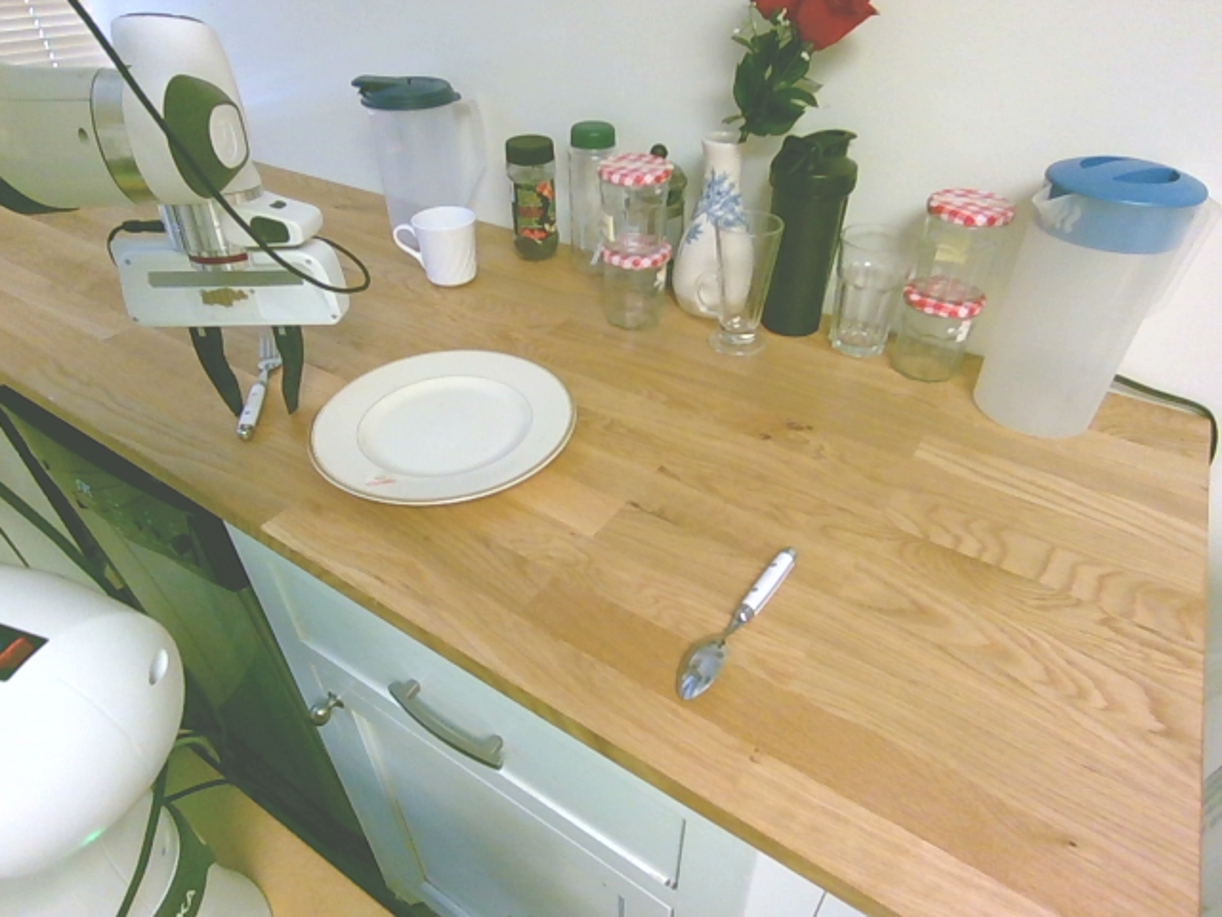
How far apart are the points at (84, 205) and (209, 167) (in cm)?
10.0
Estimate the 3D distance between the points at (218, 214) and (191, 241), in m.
0.04
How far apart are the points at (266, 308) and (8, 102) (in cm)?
23.7
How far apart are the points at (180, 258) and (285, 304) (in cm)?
9.5
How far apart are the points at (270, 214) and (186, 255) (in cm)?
9.5
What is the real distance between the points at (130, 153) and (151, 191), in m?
0.03
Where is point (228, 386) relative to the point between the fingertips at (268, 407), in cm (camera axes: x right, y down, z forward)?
-3.2, -2.0, -1.9
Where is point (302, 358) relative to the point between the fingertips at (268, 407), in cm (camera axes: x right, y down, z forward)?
4.5, -4.8, -2.4
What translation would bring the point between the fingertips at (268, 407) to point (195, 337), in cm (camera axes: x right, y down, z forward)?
-4.7, -6.5, -5.1
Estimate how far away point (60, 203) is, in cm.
55.8
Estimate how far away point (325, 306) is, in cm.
70.8
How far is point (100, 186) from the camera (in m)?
0.55
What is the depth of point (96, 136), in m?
0.52
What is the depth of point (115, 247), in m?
0.69
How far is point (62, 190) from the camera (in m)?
0.54
